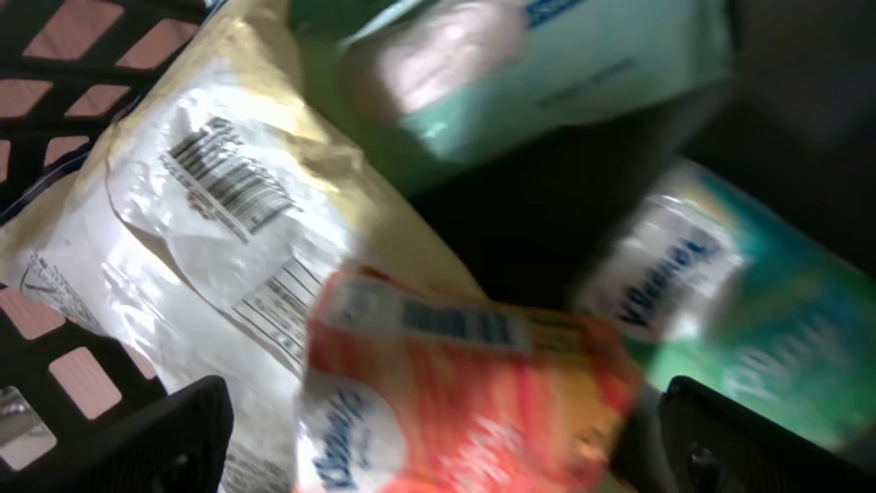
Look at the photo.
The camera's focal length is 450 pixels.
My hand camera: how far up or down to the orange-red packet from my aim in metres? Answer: 0.003 m up.
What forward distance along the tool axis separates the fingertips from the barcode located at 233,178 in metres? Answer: 0.025 m.
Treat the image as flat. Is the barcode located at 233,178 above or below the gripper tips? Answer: Above.
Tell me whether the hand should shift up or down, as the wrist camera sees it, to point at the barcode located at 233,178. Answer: Up.
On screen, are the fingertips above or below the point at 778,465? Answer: Above.
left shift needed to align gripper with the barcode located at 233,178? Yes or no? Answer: Yes.
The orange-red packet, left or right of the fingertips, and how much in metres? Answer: 0.006 m to the right.
